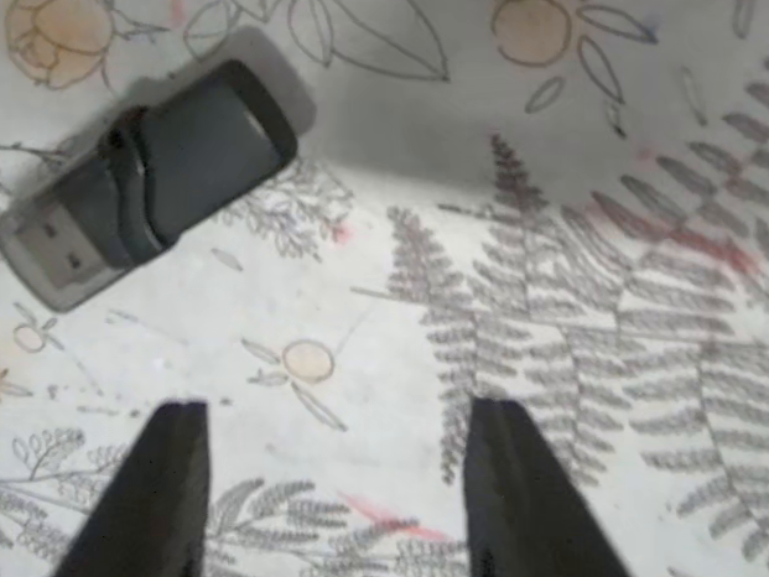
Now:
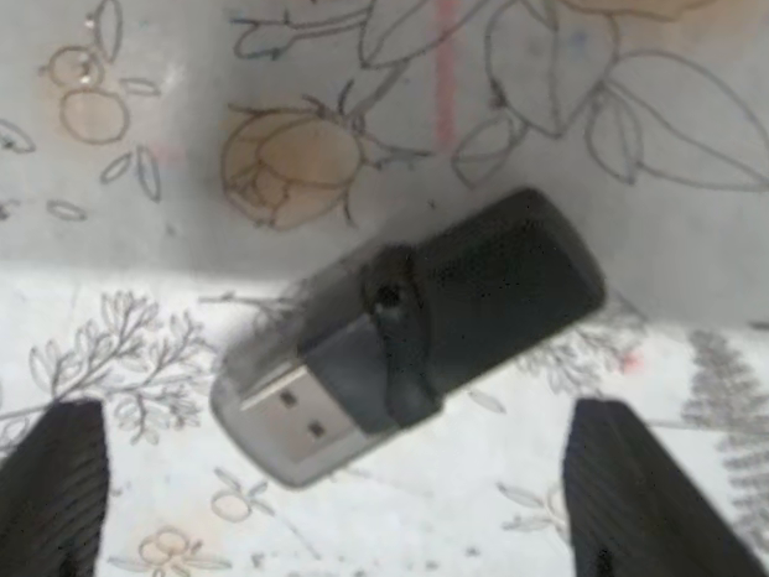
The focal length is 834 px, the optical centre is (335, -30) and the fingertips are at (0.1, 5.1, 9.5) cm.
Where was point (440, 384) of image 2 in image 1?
[165, 227]
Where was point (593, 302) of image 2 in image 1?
[286, 164]
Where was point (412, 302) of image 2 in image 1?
[135, 149]
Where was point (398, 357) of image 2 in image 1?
[127, 197]
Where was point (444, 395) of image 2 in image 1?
[173, 240]
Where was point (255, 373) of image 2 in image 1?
[33, 211]
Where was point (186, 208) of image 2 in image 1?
out of view
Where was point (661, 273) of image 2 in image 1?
[358, 150]
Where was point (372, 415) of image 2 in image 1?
[113, 250]
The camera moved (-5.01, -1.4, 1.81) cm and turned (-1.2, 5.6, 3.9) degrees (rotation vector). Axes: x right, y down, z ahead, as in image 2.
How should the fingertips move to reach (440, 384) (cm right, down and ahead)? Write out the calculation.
Match in image 1: (165, 227)
Lens distortion: small
With the camera's turn undone = (165, 227) rotated by (1.2, -5.6, -3.9) degrees = (97, 228)
Disparity in x = 97 - 440 = -343 px
Pixels from centre = 97 - 335 = -238 px
Depth = (focal length · move right - pixels from centre · move ahead) / disparity = (834 · (-5.01) - (-238) · 1.81) / (-343) = (-4178.34 - (-430.78)) / (-343) = -3747.56 / (-343) = 10.9 cm
Right of the camera ≈ 1.4 cm
Down from the camera ≈ 5.1 cm
Offset = (right, down, depth) - fingertips = (1.4, 5.1, 10.9) - (0.1, 5.1, 9.5) = (1.3, 0.0, 1.4) cm
Between the fingers? maybe
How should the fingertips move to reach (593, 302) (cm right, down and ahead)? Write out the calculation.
Match in image 1: (286, 164)
Lens distortion: small
With the camera's turn undone = (286, 164) rotated by (1.2, -5.6, -3.9) degrees = (217, 153)
Disparity in x = 217 - 593 = -376 px
Pixels from centre = 217 - 335 = -118 px
Depth = (focal length · move right - pixels from centre · move ahead) / disparity = (834 · (-5.01) - (-118) · 1.81) / (-376) = (-4178.34 - (-213.58)) / (-376) = -3964.76 / (-376) = 10.5 cm
Right of the camera ≈ 3.3 cm
Down from the camera ≈ 3.9 cm
Offset = (right, down, depth) - fingertips = (3.3, 3.9, 10.5) - (0.1, 5.1, 9.5) = (3.2, -1.2, 1.0) cm
Between the fingers? maybe
